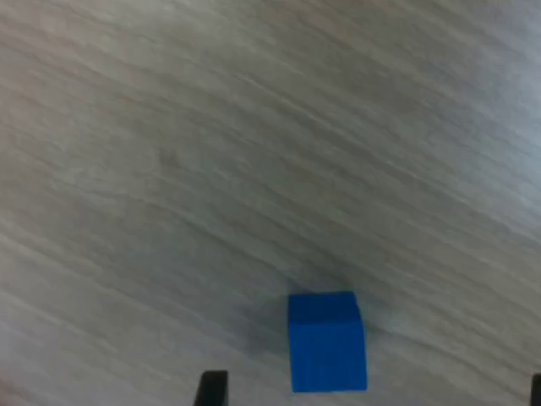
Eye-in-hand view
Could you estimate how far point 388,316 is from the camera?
0.198 m
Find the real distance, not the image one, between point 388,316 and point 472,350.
0.036 m
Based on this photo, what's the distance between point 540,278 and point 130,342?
0.157 m
